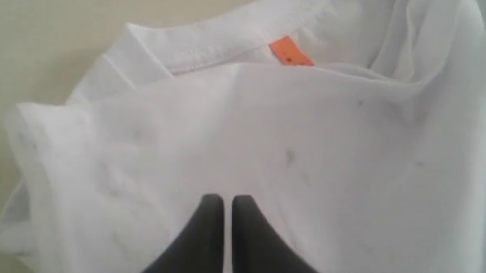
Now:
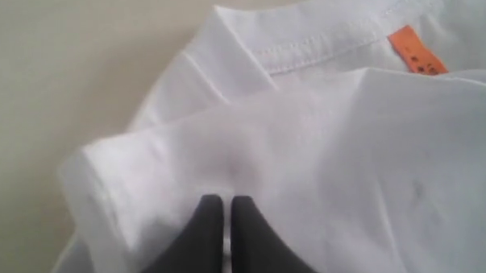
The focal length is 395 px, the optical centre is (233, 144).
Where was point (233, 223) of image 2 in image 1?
on the gripper
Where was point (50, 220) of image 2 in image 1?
[9, 172]
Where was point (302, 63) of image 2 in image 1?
[203, 66]
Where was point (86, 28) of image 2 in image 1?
[46, 45]
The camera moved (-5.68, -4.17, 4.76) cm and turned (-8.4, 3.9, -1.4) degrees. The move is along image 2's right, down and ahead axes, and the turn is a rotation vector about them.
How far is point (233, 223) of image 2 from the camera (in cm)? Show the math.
In image 1: it moves with the camera, so can't triangulate
Depth ≈ 9.9 cm
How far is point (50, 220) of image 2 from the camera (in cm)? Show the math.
In image 1: (9, 172)
Lens distortion: small
With the camera's turn undone = (9, 172) rotated by (8.4, -3.9, 1.4) degrees = (-28, 108)
Disparity in y = 108 - 220 = -112 px
Pixels from centre = 108 - 144 = -36 px
Depth = (focal length × move down - pixels from centre × move ahead) / disparity = (395 × (-4.17) - (-36) × 4.76) / (-112) = (-1647.15 - (-171.36)) / (-112) = -1475.79 / (-112) = 13.2 cm
